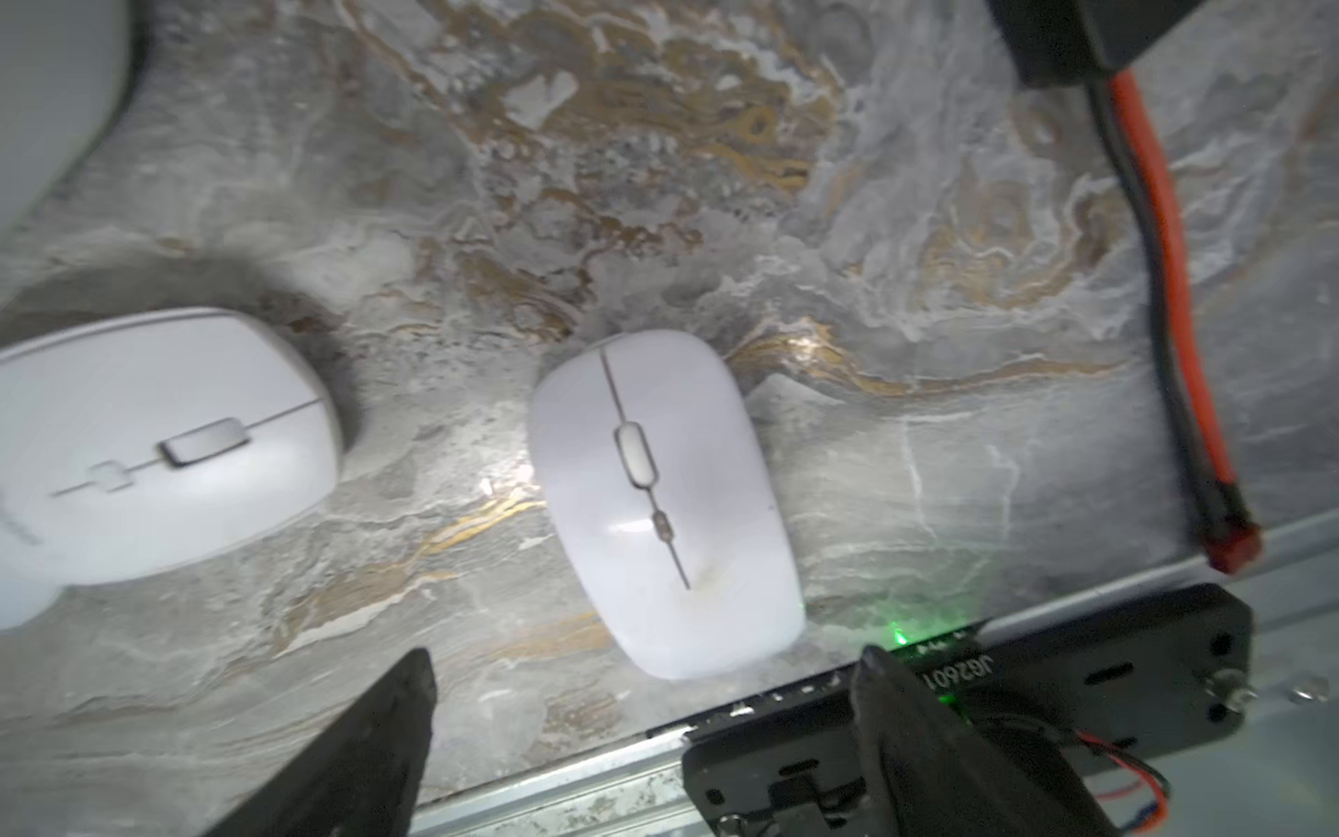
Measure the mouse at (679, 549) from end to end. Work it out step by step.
Actual span ≈ 9.5 cm
Edges: (603, 341), (724, 671)
Span in the image = √((724 − 603)² + (671 − 341)²) = 351 px
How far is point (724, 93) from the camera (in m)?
0.104
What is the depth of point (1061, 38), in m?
0.092
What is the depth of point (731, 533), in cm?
11.8
